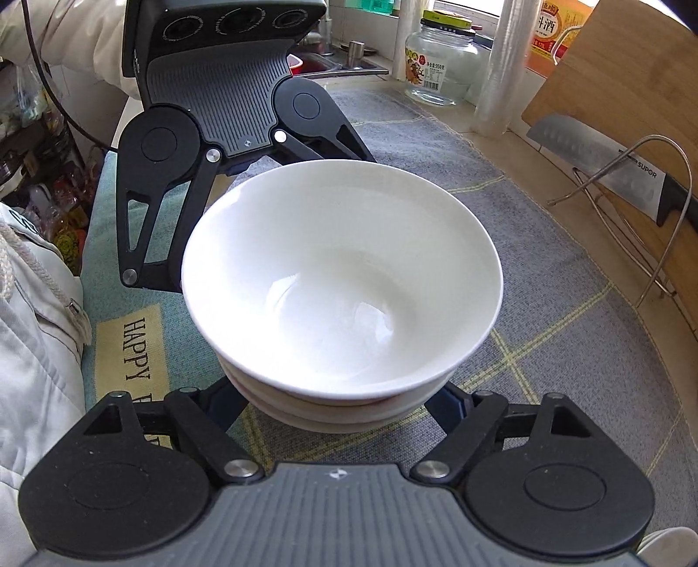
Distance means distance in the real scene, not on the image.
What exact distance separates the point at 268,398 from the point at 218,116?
13.3cm

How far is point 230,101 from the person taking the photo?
135mm

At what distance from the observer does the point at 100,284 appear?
0.199 m

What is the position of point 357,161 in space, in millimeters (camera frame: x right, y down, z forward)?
(8, -59, 130)

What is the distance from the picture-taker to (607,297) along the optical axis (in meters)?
0.215

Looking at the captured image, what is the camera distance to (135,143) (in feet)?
0.372

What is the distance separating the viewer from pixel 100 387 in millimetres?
157

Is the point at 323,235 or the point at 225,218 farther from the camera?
the point at 323,235

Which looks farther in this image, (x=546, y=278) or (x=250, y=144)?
(x=546, y=278)

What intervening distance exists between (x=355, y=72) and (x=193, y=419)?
22.76 inches

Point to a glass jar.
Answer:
(441, 65)

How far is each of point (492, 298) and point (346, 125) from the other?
0.141 m

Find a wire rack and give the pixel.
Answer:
(611,161)

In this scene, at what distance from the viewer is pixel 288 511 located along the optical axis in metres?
0.043

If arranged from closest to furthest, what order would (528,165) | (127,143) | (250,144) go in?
(127,143)
(250,144)
(528,165)

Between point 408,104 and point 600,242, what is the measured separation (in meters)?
0.308

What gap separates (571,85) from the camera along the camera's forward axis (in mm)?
222

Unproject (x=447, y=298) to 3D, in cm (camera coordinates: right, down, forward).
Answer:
(4.1, 0.0, 11.8)

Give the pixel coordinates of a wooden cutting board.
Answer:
(632, 65)

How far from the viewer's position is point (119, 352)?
17.2 cm
